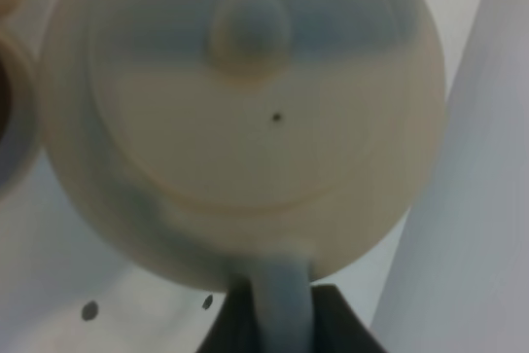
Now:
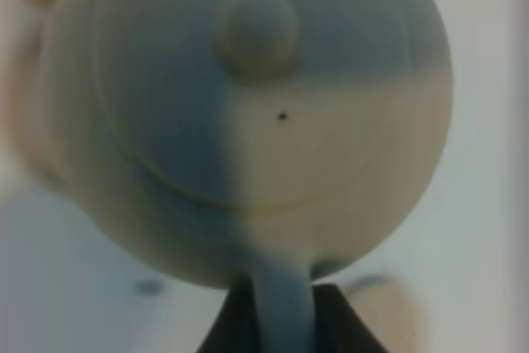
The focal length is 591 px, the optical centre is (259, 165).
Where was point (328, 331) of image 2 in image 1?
on the gripper
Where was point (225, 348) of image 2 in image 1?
on the gripper
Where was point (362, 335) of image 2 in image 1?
on the gripper
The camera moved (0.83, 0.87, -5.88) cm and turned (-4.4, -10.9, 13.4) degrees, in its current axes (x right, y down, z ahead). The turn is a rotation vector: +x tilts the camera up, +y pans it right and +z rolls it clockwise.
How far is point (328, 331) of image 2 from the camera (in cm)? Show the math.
Match in image 1: it moves with the camera, so can't triangulate
Estimated depth ≈ 9.7 cm
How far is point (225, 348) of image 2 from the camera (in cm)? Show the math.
Match in image 1: it moves with the camera, so can't triangulate
Estimated depth ≈ 9.2 cm
